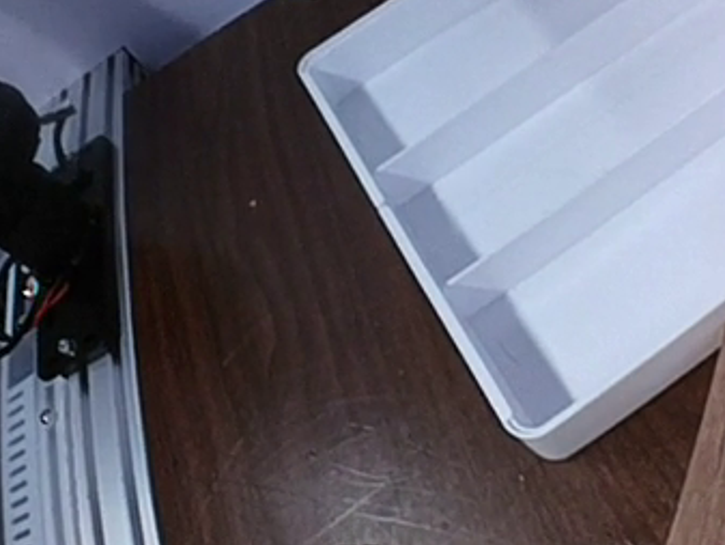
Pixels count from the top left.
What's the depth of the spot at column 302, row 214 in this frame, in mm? I'd estimate 419 mm.
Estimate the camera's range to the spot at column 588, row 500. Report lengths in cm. It's about 27.1 cm away.
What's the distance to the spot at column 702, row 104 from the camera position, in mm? Close to 290 mm.
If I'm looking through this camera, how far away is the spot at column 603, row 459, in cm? Depth: 27.5 cm.
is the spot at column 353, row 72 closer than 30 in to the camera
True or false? True.
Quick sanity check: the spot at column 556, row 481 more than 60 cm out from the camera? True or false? False.
